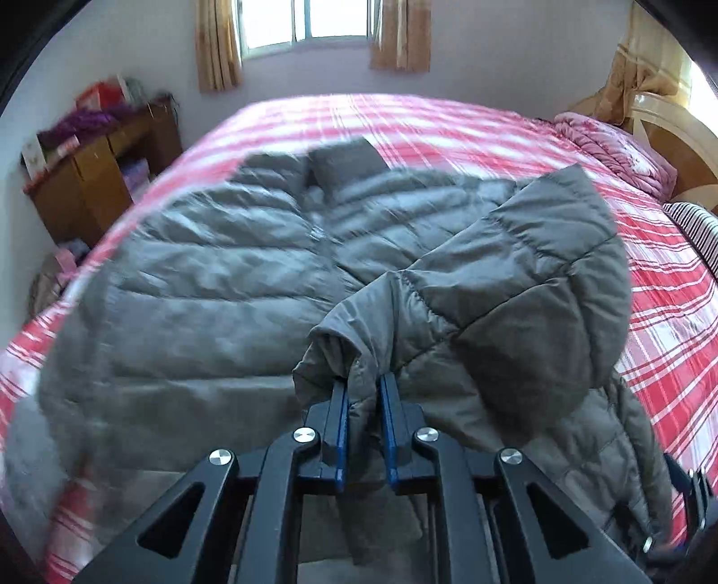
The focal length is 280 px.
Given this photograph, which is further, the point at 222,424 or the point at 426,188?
the point at 426,188

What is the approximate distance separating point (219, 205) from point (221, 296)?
0.416ft

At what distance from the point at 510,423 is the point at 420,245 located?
14.9cm

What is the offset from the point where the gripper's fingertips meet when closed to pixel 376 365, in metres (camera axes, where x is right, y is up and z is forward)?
(0.006, 0.012, -0.019)

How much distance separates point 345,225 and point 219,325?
0.15 metres

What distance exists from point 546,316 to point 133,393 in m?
0.23

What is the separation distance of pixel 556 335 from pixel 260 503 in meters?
0.14

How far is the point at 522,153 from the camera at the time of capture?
505 millimetres

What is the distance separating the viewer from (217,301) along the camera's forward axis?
0.575ft

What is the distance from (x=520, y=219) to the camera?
151mm

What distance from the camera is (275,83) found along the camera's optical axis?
1.36 metres

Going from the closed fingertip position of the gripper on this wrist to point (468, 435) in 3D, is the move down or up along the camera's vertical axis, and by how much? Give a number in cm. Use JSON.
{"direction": "down", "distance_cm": 2.5}

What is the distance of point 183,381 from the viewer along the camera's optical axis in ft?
0.43

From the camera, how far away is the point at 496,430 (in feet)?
0.39

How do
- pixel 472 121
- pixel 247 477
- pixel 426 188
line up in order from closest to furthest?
pixel 247 477, pixel 426 188, pixel 472 121

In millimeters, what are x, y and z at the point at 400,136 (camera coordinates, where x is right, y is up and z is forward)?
(81, 357, 491)

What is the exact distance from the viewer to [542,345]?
0.11 m

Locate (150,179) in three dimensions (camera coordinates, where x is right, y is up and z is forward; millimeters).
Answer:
(-1428, 875, 1306)

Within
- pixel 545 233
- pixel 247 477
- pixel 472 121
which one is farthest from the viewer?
pixel 472 121

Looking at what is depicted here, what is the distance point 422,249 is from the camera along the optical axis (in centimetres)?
21.1

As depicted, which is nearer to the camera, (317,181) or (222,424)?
(222,424)

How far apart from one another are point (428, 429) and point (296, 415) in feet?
0.28

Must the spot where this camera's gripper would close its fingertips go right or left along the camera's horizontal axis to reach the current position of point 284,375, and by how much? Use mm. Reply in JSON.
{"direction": "left", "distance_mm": 44}

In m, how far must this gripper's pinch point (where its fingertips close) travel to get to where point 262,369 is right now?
0.06

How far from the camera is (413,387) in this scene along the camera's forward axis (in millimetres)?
125

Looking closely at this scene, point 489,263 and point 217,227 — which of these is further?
point 217,227

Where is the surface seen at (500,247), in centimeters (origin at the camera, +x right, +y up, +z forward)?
(8.0, 3.6, 14.3)
